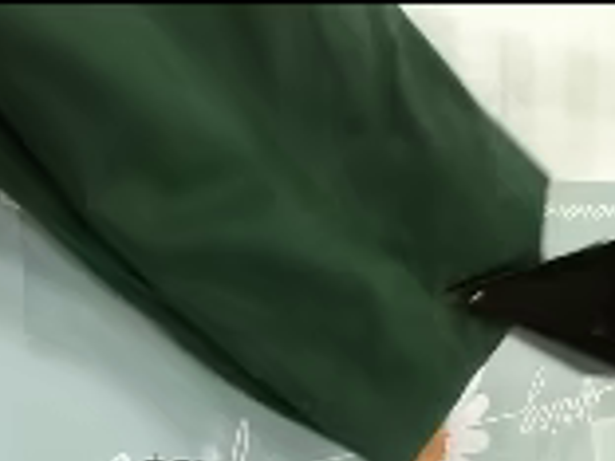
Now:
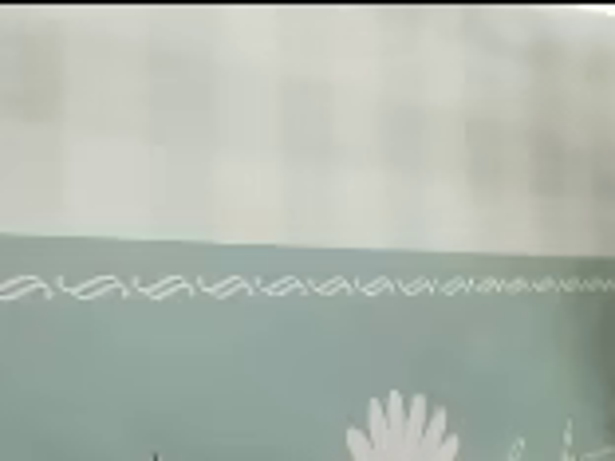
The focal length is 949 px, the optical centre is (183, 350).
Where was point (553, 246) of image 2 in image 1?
[582, 174]
